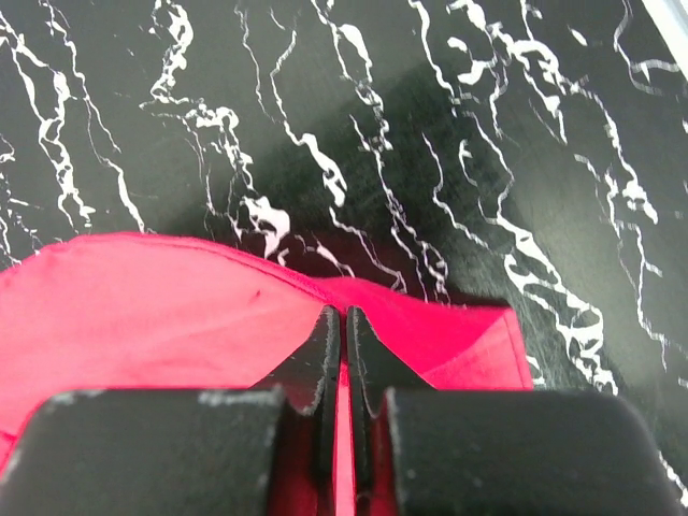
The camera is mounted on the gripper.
Prompt: Looking at this photo, what's the depth of point (361,104)?
Response: Around 10.7 in.

Prompt: How far is point (543,110) from where the picture was taken?
Response: It's roughly 9.9 in from the lens.

Prompt: Of point (133,205) and point (642,332), which has the smaller depth?
Response: Point (642,332) is closest.

Prompt: Point (491,246) is how far from the camera?
Response: Approximately 10.4 in.

Prompt: How far away does point (420,157) sit from the point where this was shot?
Response: About 10.6 in.

Prompt: Less than 6 in from the camera: is that where point (532,343) is?
Response: No

